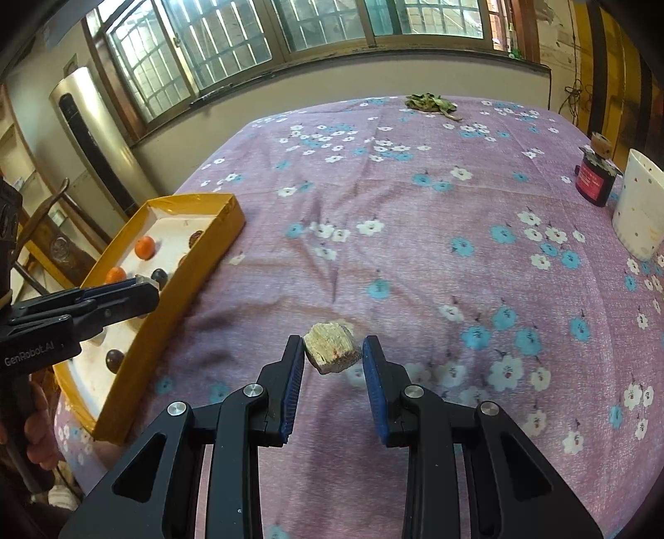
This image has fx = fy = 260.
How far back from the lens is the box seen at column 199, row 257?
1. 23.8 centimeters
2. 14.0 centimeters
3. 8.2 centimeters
1.
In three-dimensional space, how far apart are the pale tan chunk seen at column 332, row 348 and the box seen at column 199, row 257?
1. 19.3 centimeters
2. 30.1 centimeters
1.
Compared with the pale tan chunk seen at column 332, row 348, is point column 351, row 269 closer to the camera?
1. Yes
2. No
2.
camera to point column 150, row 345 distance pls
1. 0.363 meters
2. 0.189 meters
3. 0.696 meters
2.
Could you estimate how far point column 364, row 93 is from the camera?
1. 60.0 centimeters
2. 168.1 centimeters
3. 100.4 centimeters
3.
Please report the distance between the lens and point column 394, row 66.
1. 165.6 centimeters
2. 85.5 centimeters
2.
